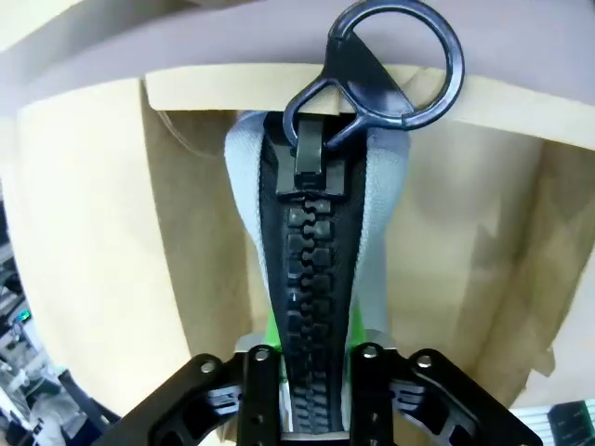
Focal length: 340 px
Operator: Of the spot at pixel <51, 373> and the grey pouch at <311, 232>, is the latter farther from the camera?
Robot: no
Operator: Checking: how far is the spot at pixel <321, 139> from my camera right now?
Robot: It's roughly 0.095 metres from the lens.
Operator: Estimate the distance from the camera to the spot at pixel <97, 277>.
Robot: About 0.165 metres.
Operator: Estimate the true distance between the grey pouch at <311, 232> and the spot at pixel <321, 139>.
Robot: My estimate is 0.027 metres.
